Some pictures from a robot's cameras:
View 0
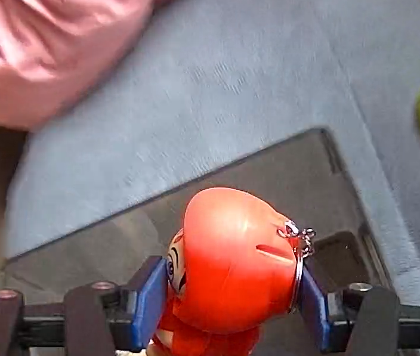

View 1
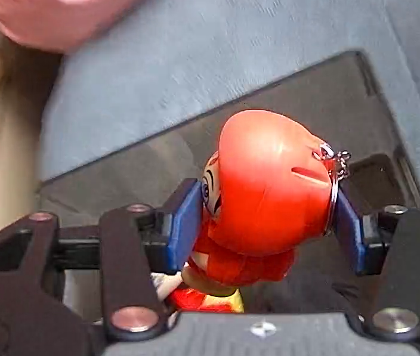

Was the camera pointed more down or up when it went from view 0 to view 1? Down
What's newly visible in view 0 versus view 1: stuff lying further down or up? Up
